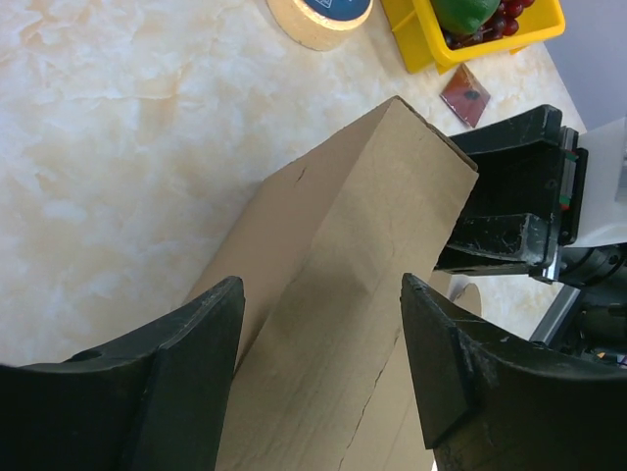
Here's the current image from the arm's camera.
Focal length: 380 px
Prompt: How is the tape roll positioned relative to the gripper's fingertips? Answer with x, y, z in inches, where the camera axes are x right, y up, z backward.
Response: -0.4, 8.3, -7.8

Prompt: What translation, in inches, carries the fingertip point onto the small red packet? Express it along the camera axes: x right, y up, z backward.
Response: 7.1, 7.6, -12.7

